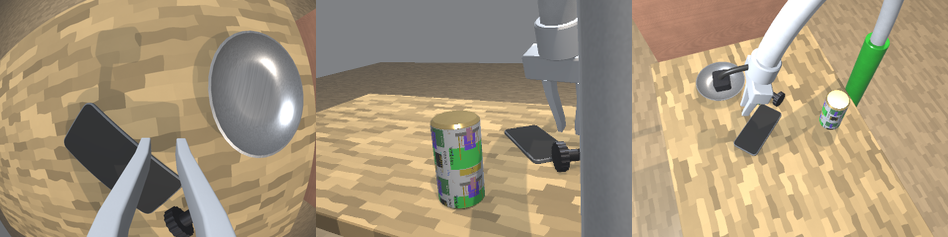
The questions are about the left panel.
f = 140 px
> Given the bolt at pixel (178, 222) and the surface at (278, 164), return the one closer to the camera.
bolt at pixel (178, 222)
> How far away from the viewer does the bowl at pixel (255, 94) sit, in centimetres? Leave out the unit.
14.9
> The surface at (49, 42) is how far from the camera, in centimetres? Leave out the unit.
16.3
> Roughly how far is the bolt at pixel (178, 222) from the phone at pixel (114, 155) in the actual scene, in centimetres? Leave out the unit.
11.3
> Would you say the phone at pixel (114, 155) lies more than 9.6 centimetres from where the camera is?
yes
